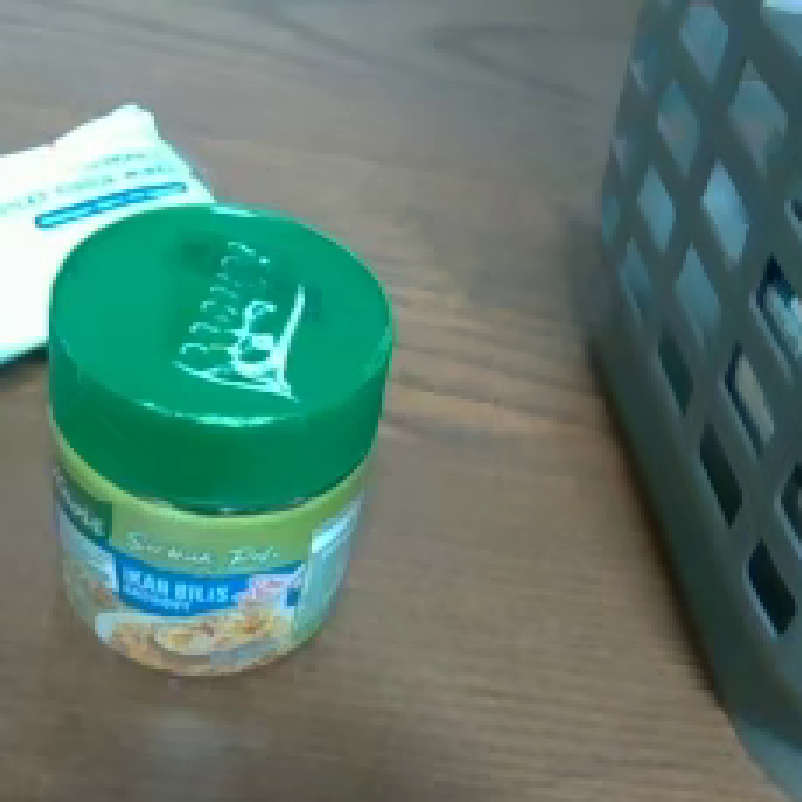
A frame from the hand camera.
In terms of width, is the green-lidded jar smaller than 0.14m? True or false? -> True.
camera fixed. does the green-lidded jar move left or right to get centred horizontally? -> Right.
